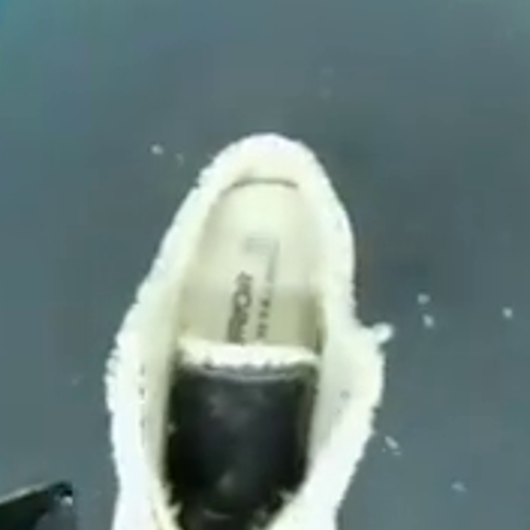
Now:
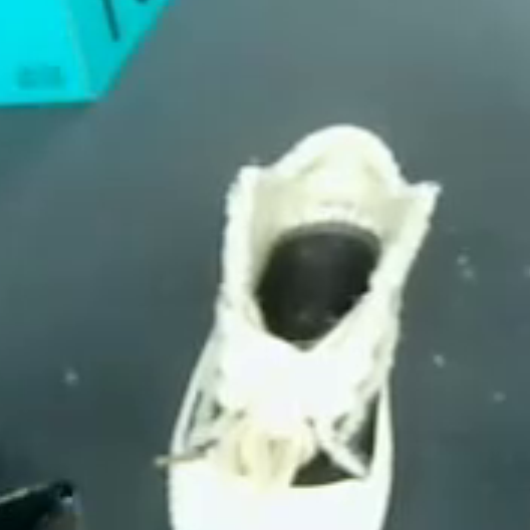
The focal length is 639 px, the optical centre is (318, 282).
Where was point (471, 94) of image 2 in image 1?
[439, 20]
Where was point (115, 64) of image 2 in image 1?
out of view
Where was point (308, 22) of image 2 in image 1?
out of view
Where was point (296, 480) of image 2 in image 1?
out of view
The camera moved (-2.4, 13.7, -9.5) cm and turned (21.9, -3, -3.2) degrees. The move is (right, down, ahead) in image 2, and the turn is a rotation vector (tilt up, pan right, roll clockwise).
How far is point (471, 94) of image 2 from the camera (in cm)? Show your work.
In image 1: (439, 20)
Lens distortion: too large to triangulate
Estimated depth ~ 47.5 cm
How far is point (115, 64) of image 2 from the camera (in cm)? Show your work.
In image 1: out of view, so can't triangulate
Estimated depth ~ 51.2 cm
